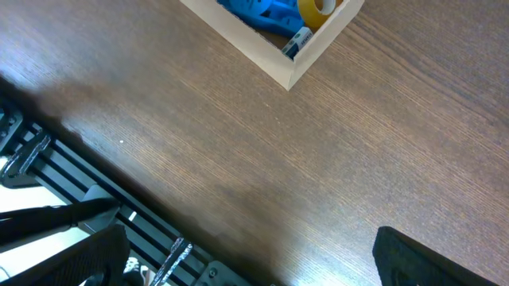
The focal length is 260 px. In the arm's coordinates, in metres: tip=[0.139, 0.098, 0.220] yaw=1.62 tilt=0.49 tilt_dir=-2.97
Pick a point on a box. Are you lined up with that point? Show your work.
Box: at (285, 72)
Where the gripper would land: (265, 181)
Offset right in the picture ≈ 0.023 m
Offset up in the picture ≈ 0.120 m
Picture right, in the arm's axes = (cos(yaw), sin(yaw)) = (cos(1.62), sin(1.62)) = (-0.049, 0.999)
Picture up, in the arm's axes = (-sin(yaw), cos(yaw)) = (-0.999, -0.049)
Move = offset right · picture right + offset up · picture up = 0.023 · (-0.049, 0.999) + 0.120 · (-0.999, -0.049) = (-0.121, 0.017) m
Goal = tip + move = (0.139, 0.098) + (-0.121, 0.017) = (0.018, 0.115) m
Length of the move = √((-0.121)² + 0.017²) = 0.122 m
Lined up (within 0.02 m)? 0.122 ≥ 0.02, so no
